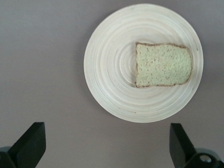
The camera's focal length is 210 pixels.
**Question:** Still short of the bread slice at (x=163, y=65) after the jaws advance 20 centimetres straight ahead? Answer in JSON.
**Answer:** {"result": true}

**Question:** Work out how far the gripper fingertips are from the plate at (x=108, y=69). (in centimeters) Answer in JSON.
**Answer:** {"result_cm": 39.2}

**Question:** how do i move the hand so it points straight at the bread slice at (x=163, y=65), left/right and up/down
(in centimeters) Answer in JSON. Use signs: + is right and down.
**Answer:** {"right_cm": 11.8, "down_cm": -0.4}

